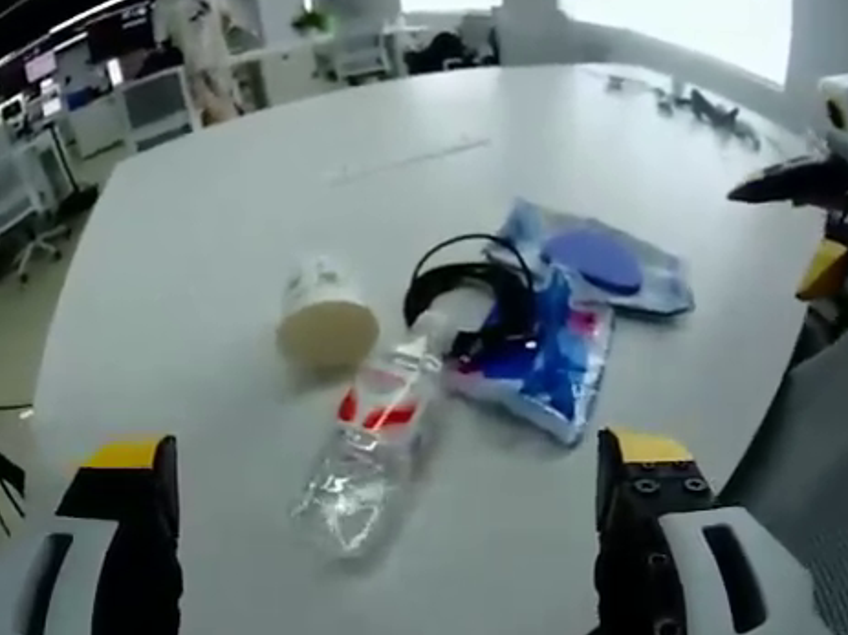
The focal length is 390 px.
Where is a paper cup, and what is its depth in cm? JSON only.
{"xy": [326, 333], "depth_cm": 27.5}
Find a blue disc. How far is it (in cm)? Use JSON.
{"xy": [599, 257], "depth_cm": 34.8}
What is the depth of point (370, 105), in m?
0.886
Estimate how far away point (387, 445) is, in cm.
19.2
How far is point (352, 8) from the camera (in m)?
4.505
